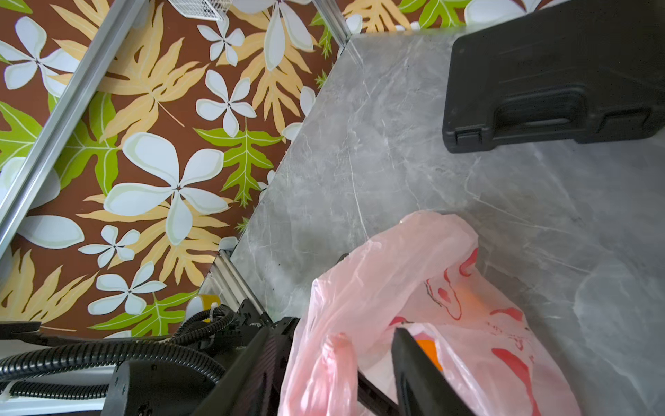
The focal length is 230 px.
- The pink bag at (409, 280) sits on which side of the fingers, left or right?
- Right for the pink bag at (409, 280).
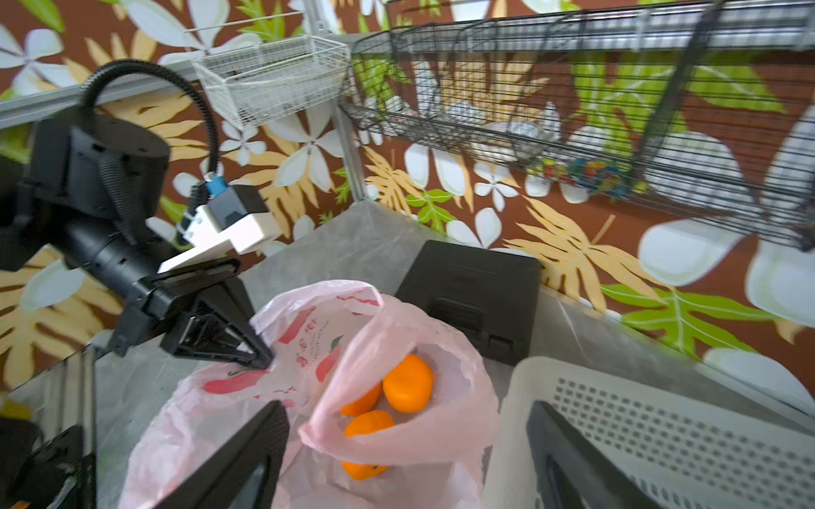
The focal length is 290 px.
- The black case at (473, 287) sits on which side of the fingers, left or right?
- Right for the black case at (473, 287).
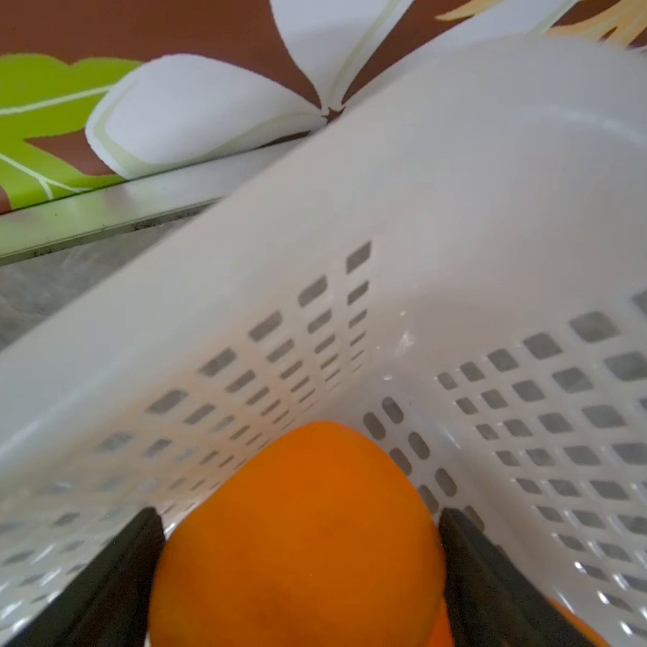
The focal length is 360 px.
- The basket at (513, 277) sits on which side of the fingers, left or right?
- Right for the basket at (513, 277).
